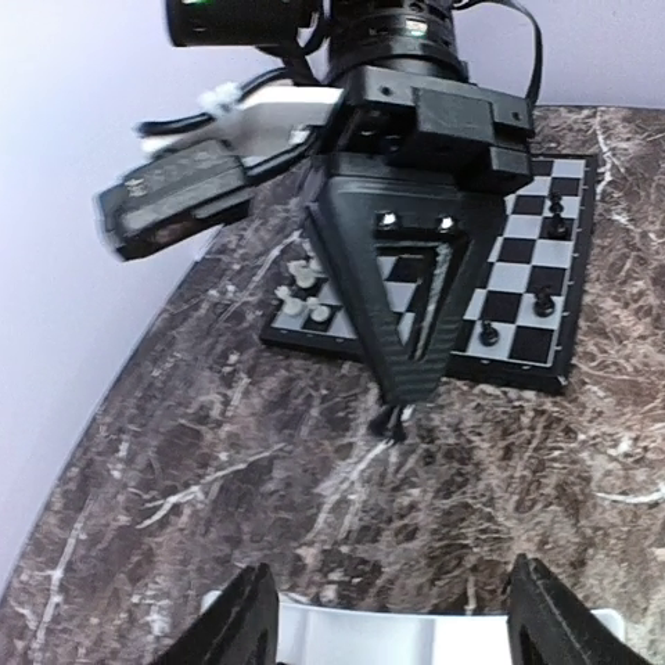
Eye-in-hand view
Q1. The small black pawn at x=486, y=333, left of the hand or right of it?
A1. right

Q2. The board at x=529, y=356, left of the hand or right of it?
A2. right

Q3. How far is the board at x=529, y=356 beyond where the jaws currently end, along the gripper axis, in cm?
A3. 23.7

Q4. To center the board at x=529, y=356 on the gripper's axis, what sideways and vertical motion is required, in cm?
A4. 10.3 right, 6.4 down

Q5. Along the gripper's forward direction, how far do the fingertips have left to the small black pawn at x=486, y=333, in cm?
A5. 25.7

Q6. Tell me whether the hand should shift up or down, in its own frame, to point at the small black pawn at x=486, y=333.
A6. down

